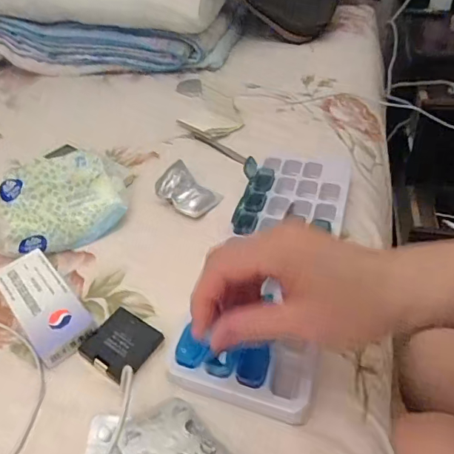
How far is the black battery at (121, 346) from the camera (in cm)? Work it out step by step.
Endpoints: (142, 319), (99, 368)
True size ~ 5.0 cm
Size in pixels = sqrt((142 - 99)**2 + (368 - 319)**2) = 65 px
Focal length ~ 440 px
Distance from the camera = focal length * true size / size in pixels = 440 * 5.0 / 65 = 33.8 cm
